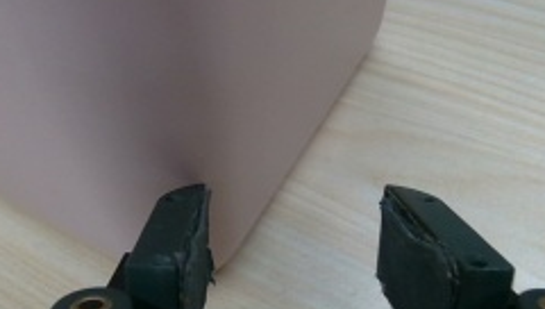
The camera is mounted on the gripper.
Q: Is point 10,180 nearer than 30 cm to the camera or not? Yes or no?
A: yes
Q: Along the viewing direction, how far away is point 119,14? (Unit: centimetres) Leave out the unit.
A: 7
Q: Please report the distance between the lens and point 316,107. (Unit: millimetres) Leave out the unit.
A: 169
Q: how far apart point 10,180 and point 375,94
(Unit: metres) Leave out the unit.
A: 0.13
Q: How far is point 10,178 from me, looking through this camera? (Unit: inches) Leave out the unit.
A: 6
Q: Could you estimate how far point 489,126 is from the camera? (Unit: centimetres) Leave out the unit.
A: 19
